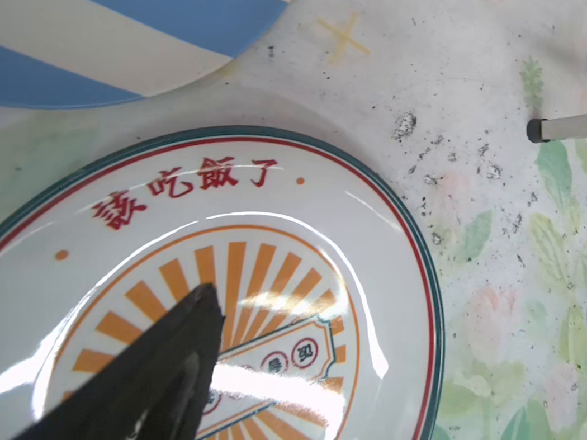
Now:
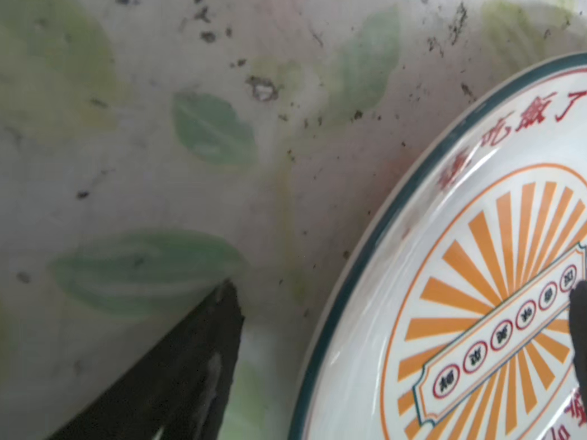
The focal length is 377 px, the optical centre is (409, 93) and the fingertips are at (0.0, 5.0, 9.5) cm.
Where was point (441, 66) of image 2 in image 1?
[508, 243]
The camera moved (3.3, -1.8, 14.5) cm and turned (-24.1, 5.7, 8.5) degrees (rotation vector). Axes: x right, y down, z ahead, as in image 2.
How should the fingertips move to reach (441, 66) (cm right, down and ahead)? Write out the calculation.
In image 1: (508, 243)
Lens distortion: small
Without the rotation = (508, 243) rotated by (24.1, -5.7, -8.5) degrees = (471, 64)
Parallax in x = 471 − 441 = 30 px
Pixels from centre = 471 − 409 = 62 px
Depth = (focal length × move right − pixels from centre × move ahead) ÷ parallax = (377 × 3.3 − 62 × 14.5) ÷ 30 = (1244.1 − 899) ÷ 30 = 345.1 ÷ 30 = 11.5 cm
Right of the camera = (x − centre x) × depth ÷ focal length = (441 − 409) × 11.5 ÷ 377 = 1.0 cm
Down from the camera = (y − centre y) × depth ÷ focal length = (66 − 93) × 11.5 ÷ 377 = -0.8 cm
From the fingertips = (right, down, depth) − fingertips = (1.0, -0.8, 11.5) − (0.0, 5.0, 9.5) = (1.0, -5.8, 2.0) cm
Is that point where the fingertips would close? no
